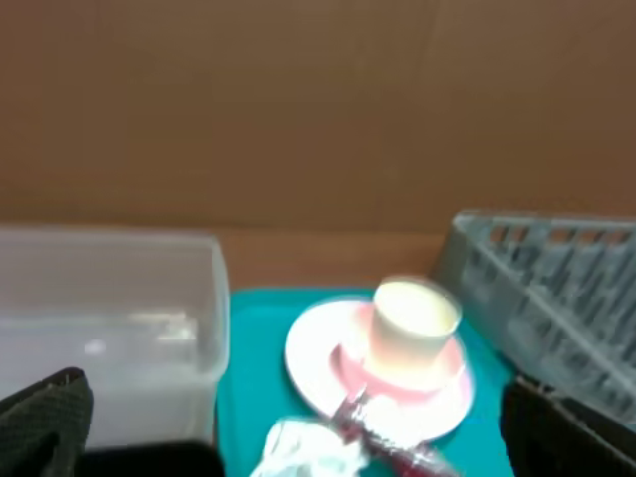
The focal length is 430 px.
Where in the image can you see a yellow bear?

no yellow bear in view

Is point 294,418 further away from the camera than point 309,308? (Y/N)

N

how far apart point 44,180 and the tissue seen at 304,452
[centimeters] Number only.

50.3

